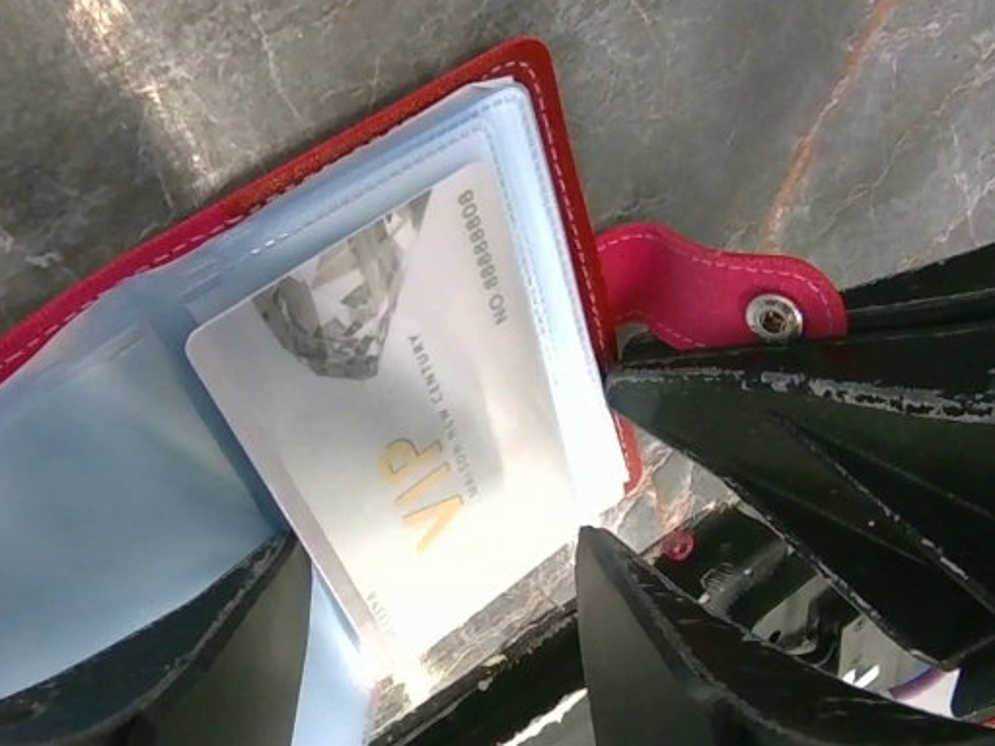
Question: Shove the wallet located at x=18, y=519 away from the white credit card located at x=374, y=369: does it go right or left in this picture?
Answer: left

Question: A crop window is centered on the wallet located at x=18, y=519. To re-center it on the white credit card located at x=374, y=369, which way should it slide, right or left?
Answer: right

